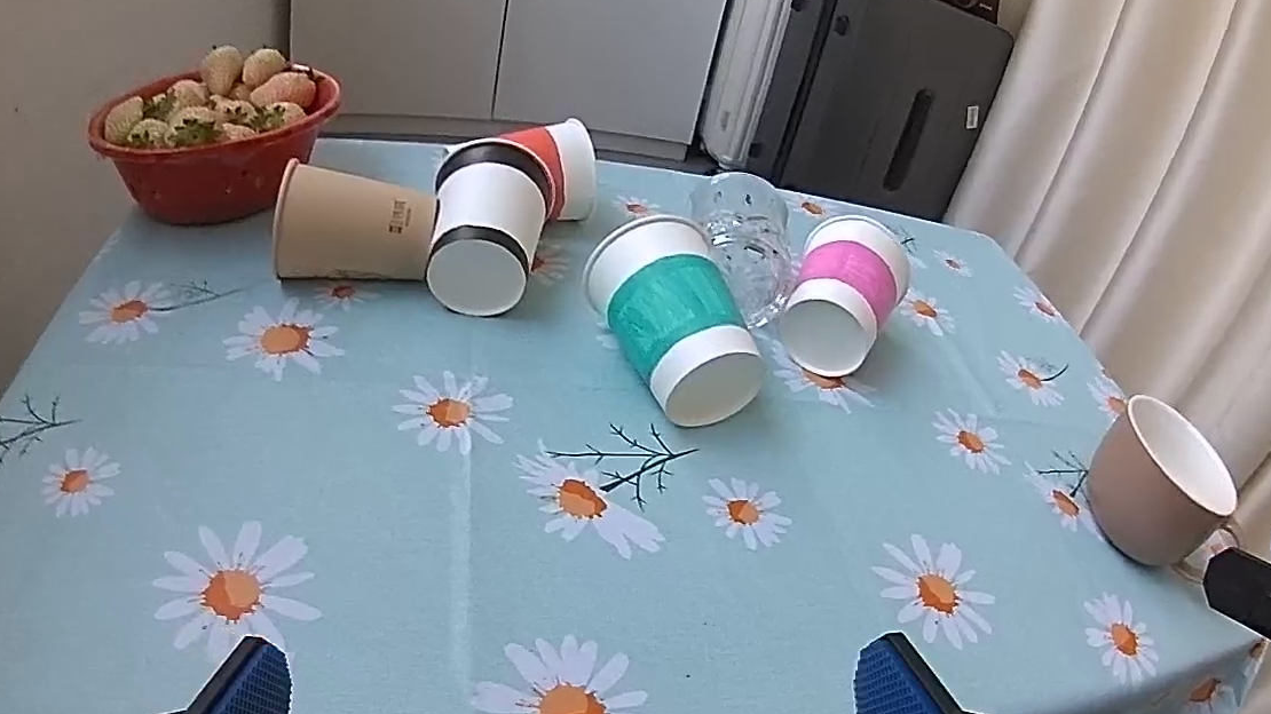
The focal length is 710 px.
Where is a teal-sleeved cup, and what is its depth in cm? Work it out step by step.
Position in the image: (660, 293)
Endpoints: (621, 228), (738, 410)
Size in pixels = sqrt((738 - 621)^2 + (410 - 228)^2) = 216 px
True size: about 11.1 cm
Distance = focal length * true size / size in pixels = 710 * 11.1 / 216 = 36.5 cm
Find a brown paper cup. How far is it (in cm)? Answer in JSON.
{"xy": [347, 227], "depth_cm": 35.9}
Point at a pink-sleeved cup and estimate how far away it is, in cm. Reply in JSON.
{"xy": [857, 268], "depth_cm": 39.0}
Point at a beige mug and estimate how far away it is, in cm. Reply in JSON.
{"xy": [1161, 490], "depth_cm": 29.9}
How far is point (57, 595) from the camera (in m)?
0.224
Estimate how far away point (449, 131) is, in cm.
160.9
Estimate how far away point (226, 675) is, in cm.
9.3
